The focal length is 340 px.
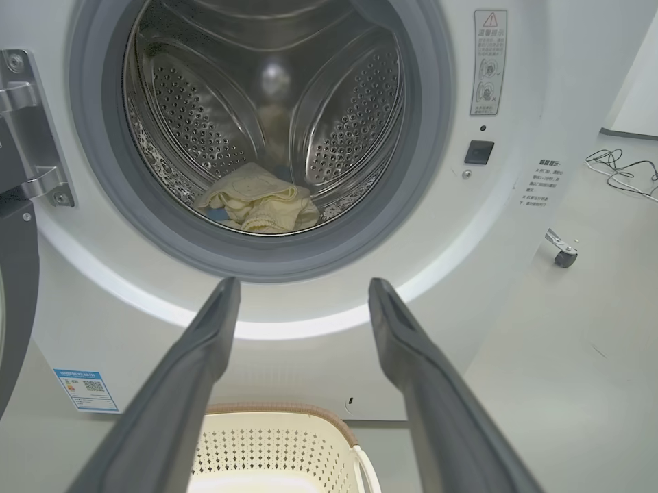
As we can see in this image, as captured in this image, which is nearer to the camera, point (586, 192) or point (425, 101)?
point (425, 101)

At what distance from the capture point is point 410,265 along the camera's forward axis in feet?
1.26

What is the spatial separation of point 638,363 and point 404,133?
84.0cm

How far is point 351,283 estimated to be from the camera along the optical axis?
39.6cm

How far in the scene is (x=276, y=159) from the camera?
2.015ft

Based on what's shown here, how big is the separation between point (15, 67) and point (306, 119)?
0.40 m

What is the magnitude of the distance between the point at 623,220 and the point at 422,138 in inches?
61.59

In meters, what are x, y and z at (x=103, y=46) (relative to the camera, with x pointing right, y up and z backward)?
(-0.172, 0.153, -0.233)

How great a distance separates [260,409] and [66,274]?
0.28 meters

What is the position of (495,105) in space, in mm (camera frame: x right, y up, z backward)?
(141, 121, -290)

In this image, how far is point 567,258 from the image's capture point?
1.04m

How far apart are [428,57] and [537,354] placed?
724 mm

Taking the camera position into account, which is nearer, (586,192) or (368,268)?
(368,268)

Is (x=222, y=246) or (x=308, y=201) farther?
(x=308, y=201)

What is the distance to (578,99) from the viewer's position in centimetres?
27.9

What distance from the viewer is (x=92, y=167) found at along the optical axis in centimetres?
28.1

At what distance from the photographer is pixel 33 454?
45.8 centimetres

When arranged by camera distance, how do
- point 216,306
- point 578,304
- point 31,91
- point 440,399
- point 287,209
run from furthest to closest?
point 578,304 → point 287,209 → point 31,91 → point 216,306 → point 440,399

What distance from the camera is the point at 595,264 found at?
109.1cm

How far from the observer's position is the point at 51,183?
0.27 metres

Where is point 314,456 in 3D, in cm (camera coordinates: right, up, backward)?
(-1.9, -28.4, -45.3)

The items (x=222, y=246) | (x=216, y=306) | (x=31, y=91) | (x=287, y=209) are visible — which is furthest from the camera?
(x=287, y=209)

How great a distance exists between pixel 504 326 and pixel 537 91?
65.8cm
